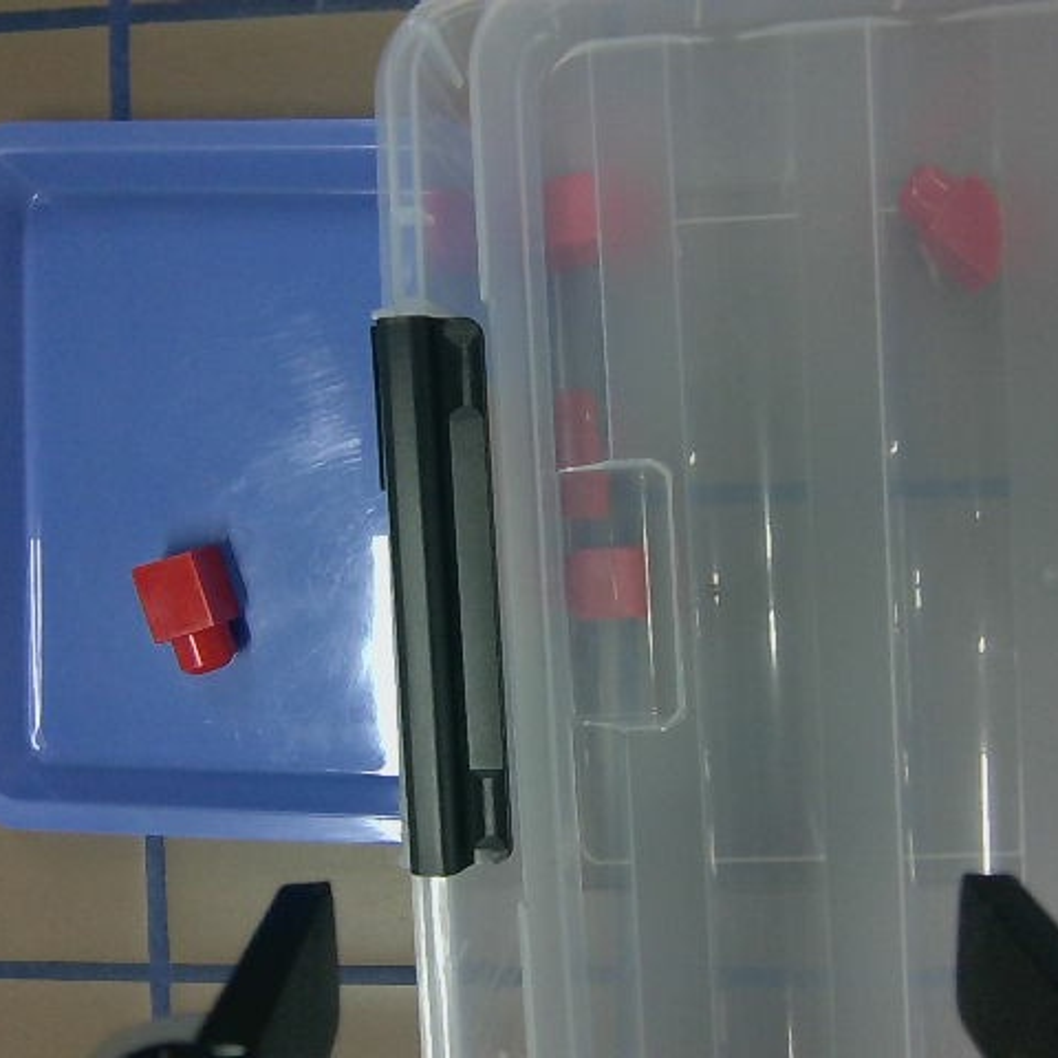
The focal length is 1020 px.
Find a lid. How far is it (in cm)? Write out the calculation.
Position in the image: (162, 287)
Opposite edges: (161, 124), (173, 834)
Size in pixels = √((173 - 161)² + (834 - 124)²) = 710 px
Physical size ≈ 32.4 cm
Distance = focal length · physical size / size in pixels = 1020 · 32.4 / 710 = 46.5 cm
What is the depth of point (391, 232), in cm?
31.4
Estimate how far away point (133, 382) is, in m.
0.49
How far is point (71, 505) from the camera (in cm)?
49.6
